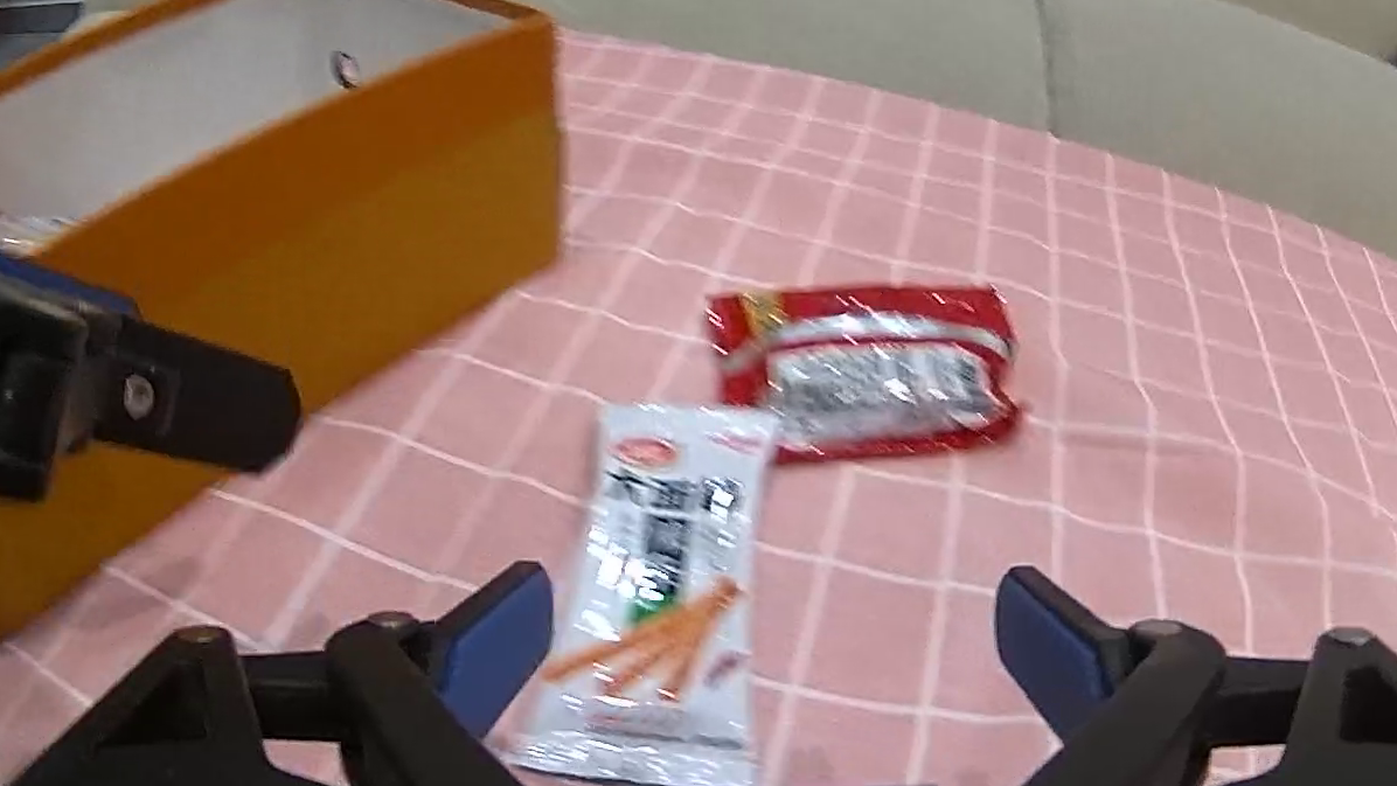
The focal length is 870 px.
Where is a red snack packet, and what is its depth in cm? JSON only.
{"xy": [863, 371], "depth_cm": 30.8}
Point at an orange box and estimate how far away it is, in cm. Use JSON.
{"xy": [279, 214], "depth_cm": 23.8}
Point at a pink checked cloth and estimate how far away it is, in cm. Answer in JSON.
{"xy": [1279, 435], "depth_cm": 33.5}
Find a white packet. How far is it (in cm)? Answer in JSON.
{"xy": [644, 677], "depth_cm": 22.1}
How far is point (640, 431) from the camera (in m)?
0.290
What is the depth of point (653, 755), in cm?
20.2
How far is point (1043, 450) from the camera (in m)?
0.318
